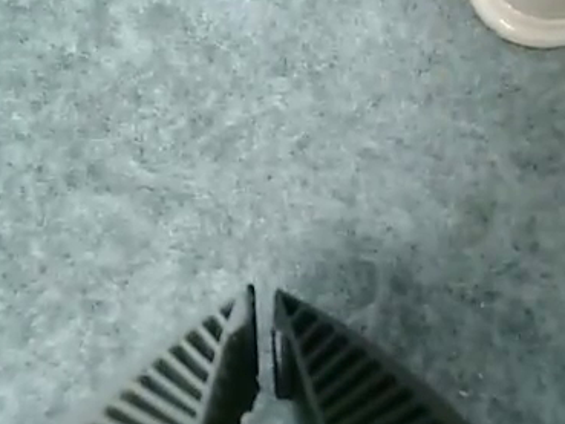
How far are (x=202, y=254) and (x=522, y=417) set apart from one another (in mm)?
79

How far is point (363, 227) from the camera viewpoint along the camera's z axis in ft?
0.519

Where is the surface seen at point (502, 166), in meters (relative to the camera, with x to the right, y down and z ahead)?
(0.051, -0.011, 0.159)

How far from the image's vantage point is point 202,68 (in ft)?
0.562

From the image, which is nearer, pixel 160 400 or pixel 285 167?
pixel 160 400

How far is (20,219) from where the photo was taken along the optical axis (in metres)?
0.165

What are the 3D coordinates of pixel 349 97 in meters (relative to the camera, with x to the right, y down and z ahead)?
(0.016, -0.028, 0.166)

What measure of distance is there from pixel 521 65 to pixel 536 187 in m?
0.031

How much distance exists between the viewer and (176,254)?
160 mm

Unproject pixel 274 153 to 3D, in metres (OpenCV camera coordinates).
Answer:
(-0.002, -0.014, 0.164)

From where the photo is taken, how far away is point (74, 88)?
6.79 inches

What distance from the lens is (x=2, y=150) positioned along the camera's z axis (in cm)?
17.0

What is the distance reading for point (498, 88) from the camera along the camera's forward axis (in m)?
0.164

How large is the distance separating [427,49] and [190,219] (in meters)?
0.070

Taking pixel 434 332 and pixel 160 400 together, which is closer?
pixel 160 400

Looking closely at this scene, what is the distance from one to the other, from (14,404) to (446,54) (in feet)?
0.419

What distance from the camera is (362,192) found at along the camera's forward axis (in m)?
0.160

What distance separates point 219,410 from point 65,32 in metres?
0.114

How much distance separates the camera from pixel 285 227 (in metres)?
0.160

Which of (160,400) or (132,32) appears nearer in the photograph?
(160,400)

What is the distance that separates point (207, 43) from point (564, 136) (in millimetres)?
89
